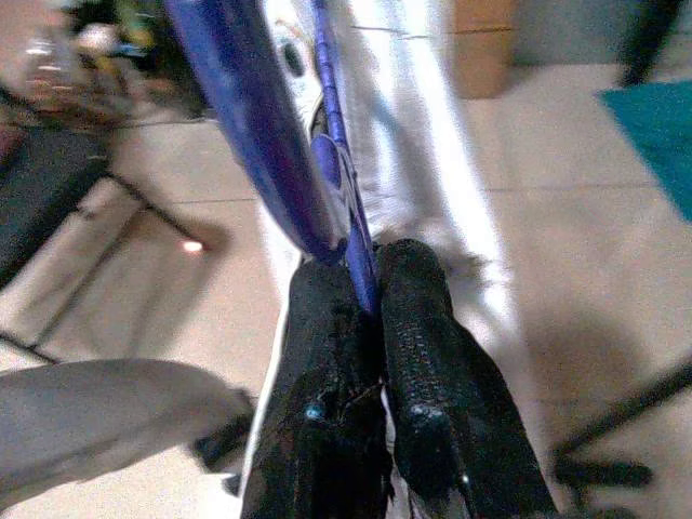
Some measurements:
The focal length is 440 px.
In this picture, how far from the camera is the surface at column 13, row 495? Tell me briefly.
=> Depth: 32 centimeters.
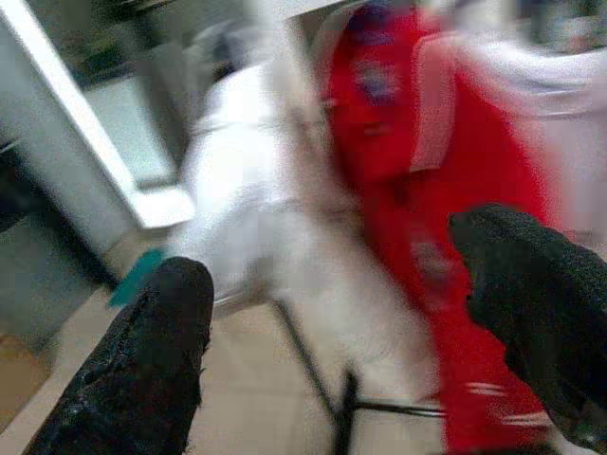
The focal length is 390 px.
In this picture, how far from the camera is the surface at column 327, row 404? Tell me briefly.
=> Depth: 79 centimeters.
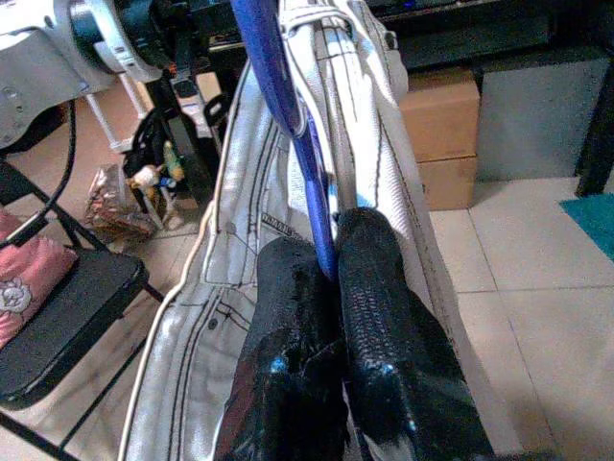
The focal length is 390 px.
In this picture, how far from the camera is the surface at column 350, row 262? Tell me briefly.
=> Depth: 8 centimeters.
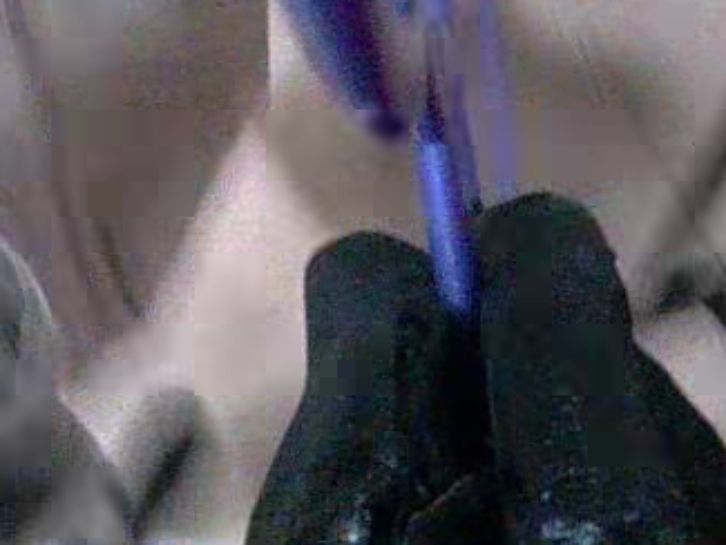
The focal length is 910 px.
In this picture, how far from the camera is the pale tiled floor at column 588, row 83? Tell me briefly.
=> Depth: 89 centimeters.
